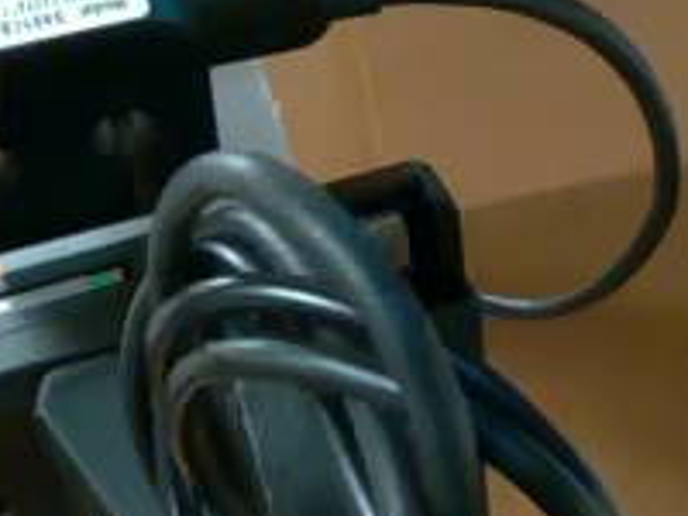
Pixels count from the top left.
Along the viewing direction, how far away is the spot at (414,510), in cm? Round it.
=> ~9 centimeters
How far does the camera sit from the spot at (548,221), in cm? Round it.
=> ~92 centimeters
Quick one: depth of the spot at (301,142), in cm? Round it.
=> ~96 centimeters
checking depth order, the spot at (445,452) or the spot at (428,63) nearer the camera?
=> The spot at (445,452)
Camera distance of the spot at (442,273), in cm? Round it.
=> ~20 centimeters
